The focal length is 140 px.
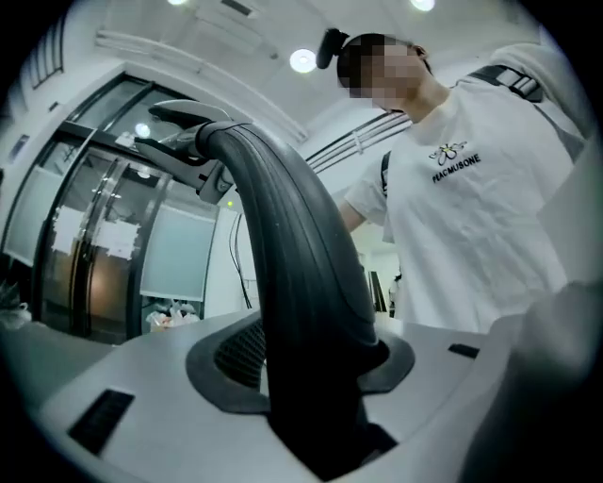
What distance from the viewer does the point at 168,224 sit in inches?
65.65

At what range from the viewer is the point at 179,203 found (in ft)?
6.009

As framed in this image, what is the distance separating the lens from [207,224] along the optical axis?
2131 millimetres

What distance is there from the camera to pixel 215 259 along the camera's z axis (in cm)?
202.9

